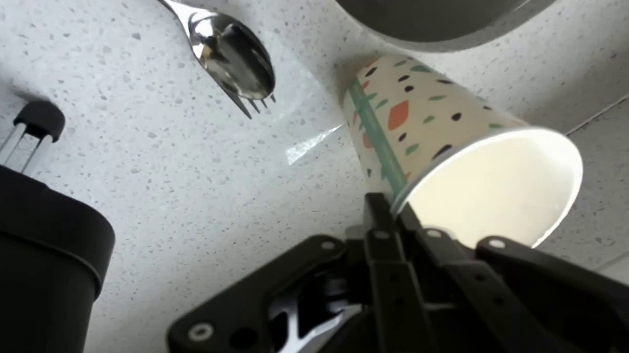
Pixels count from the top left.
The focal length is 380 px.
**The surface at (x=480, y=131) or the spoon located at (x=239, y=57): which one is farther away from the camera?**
the spoon located at (x=239, y=57)

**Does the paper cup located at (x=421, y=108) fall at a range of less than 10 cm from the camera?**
no

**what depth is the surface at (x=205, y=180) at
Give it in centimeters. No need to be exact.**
approximately 26 cm

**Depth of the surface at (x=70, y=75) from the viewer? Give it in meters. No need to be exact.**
approximately 0.20 m

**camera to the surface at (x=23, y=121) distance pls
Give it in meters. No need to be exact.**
approximately 0.18 m

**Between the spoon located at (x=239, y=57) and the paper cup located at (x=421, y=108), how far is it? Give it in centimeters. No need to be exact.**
approximately 9 cm

